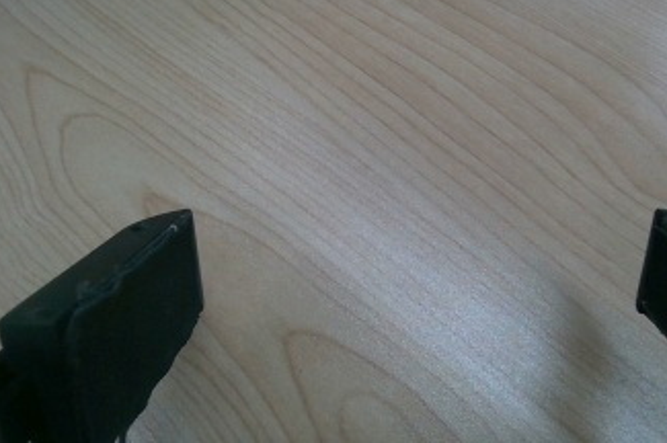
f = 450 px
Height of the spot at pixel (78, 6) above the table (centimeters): 0.0
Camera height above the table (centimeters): 11.1
